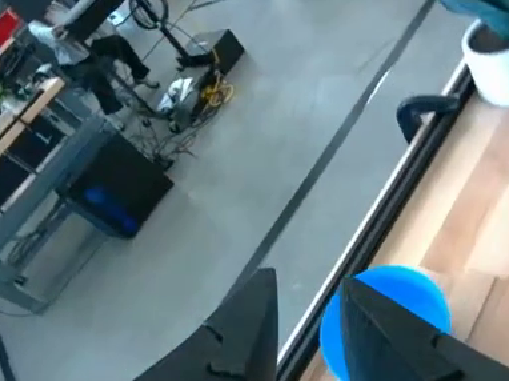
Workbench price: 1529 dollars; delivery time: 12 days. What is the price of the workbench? The workbench costs 1529 dollars.
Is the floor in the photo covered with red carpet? No, the floor is smooth and grey.
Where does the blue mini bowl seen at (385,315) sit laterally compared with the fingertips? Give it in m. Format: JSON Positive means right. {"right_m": 0.012}
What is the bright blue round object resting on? It is resting on the light wooden tabletop.
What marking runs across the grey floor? A long, dark straight line runs across the grey floor.
